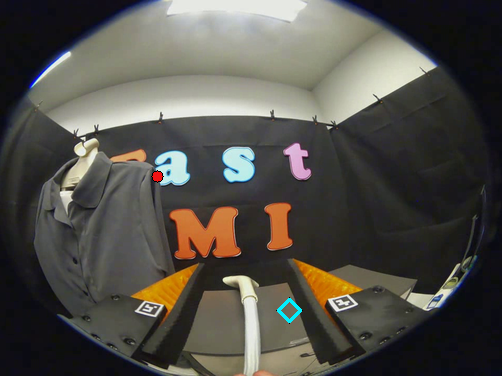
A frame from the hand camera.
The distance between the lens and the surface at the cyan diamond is 30.2 centimeters.
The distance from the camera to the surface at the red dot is 32.5 centimeters.
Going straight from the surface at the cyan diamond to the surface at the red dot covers 47.1 centimeters.
